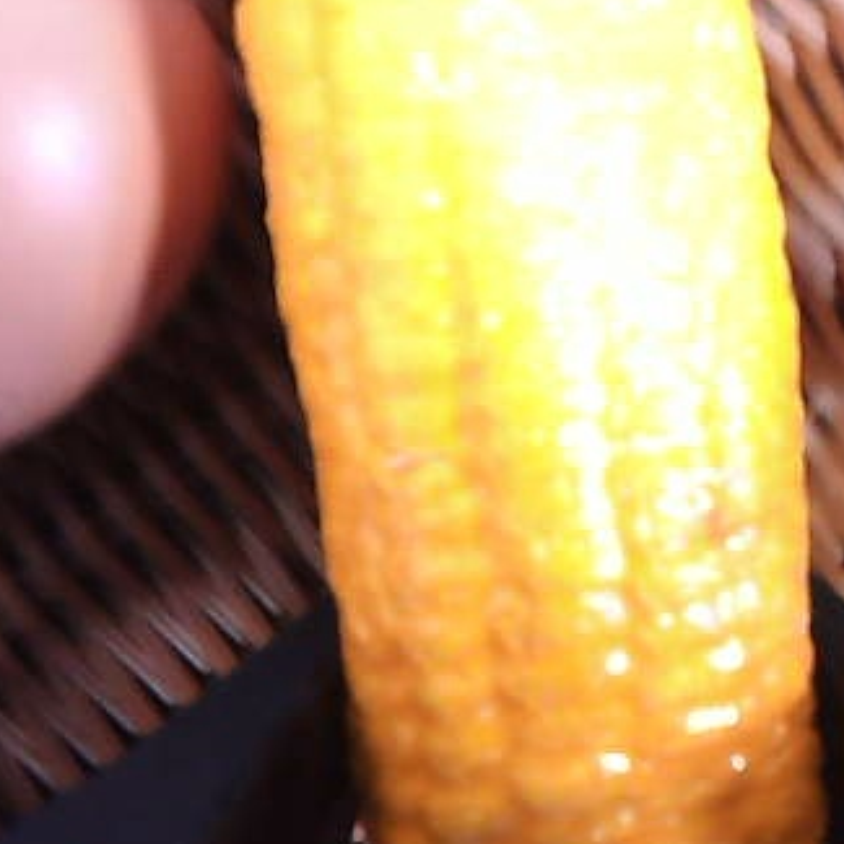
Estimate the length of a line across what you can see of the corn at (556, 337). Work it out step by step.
Real span ≈ 3.9 cm
Edge pixels: (297, 379), (794, 299)
Span in the image = √((794 − 297)² + (379 − 299)²) = 503 px
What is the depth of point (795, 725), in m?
0.09
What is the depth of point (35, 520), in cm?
14.0
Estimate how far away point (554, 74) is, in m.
0.08
